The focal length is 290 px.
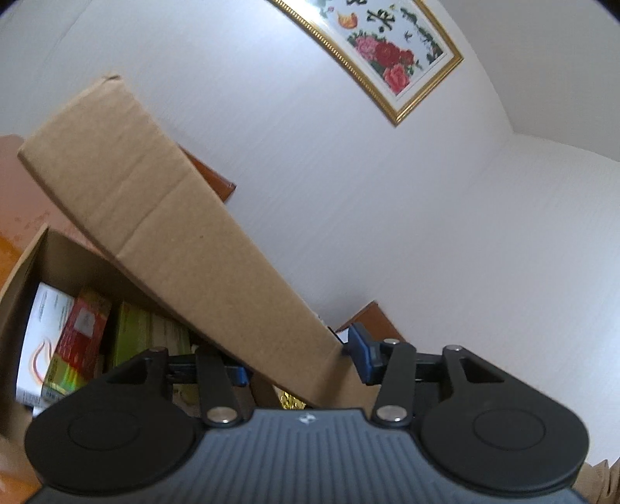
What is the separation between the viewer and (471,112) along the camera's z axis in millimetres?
1246

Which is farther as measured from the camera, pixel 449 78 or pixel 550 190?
pixel 449 78

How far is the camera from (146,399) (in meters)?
0.059

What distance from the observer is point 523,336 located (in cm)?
85.0

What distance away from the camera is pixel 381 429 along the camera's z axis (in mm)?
55

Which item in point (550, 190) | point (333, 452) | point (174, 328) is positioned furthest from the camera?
point (550, 190)

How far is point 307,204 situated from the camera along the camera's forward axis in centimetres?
125.4

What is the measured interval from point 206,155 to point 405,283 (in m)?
1.150

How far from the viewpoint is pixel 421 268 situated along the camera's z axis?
4.730ft

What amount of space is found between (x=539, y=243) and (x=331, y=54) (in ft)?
3.933

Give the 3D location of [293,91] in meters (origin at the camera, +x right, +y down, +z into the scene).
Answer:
(-0.057, -0.683, 1.029)

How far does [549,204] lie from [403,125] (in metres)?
0.800

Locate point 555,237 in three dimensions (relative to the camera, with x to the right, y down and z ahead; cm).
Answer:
(105.4, -10.1, 89.2)

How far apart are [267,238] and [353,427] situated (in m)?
1.236

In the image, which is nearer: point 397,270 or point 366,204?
point 366,204

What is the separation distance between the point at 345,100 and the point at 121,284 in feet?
3.770

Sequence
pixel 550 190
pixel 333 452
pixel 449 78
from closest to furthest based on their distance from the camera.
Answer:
pixel 333 452 → pixel 550 190 → pixel 449 78

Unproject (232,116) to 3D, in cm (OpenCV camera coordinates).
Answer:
(-29.5, -56.4, 101.0)

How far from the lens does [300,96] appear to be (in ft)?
3.433

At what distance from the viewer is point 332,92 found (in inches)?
42.02

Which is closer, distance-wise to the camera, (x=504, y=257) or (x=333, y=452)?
(x=333, y=452)

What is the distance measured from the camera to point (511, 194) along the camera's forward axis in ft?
3.857

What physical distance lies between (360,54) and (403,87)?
25.5 cm
